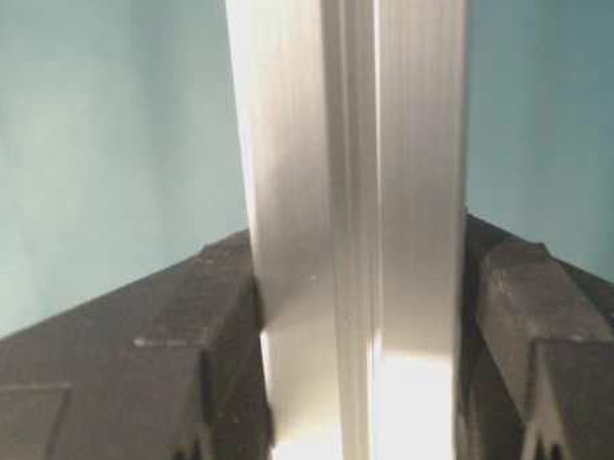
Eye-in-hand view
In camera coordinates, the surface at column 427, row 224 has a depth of 4 inches.
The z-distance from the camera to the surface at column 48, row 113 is 16 inches.
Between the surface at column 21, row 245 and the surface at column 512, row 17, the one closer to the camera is the surface at column 512, row 17.
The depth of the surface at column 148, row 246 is 18 inches.
